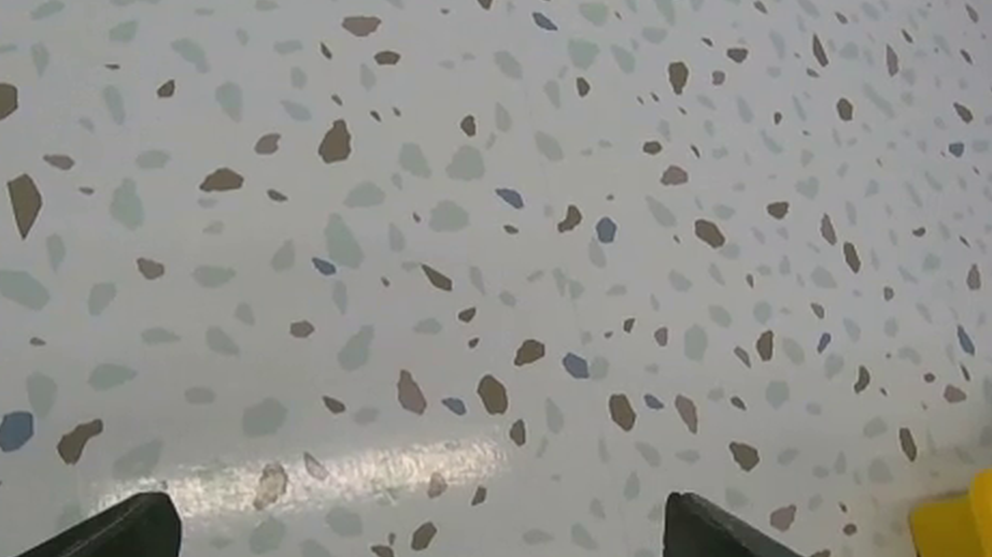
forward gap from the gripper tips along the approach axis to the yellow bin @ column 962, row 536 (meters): 0.15
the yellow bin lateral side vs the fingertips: right
